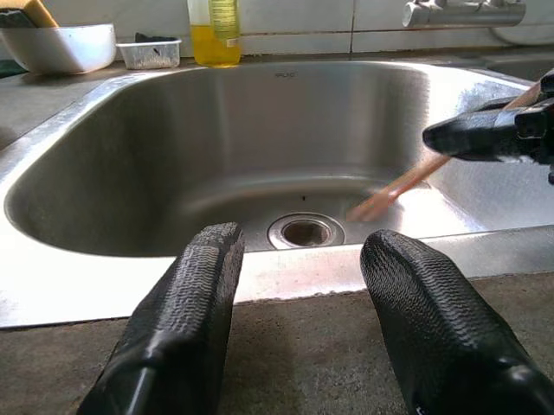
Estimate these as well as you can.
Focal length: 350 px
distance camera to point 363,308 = 9.8 centimetres
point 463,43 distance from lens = 58.5 centimetres
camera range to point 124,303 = 9.9 centimetres
